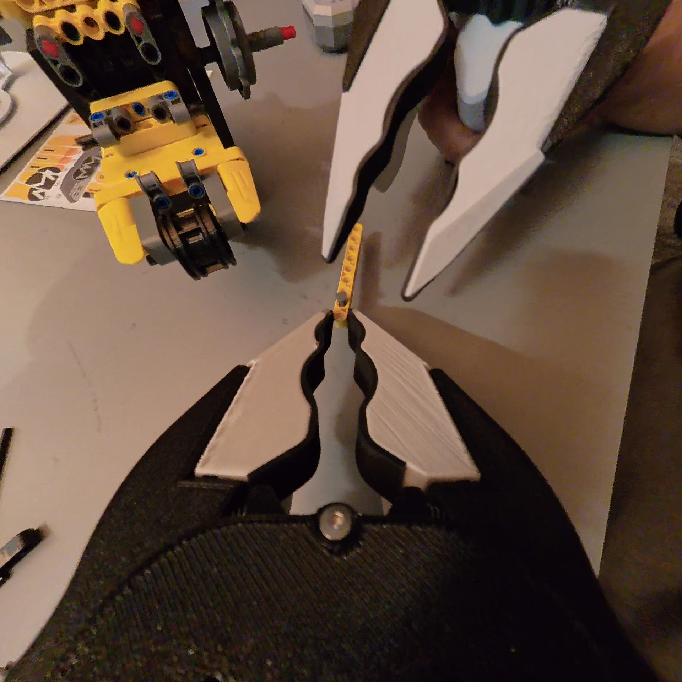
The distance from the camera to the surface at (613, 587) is 16.2 centimeters.
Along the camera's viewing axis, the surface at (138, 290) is 19.8 centimeters out.
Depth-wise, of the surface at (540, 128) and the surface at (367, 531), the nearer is the surface at (367, 531).
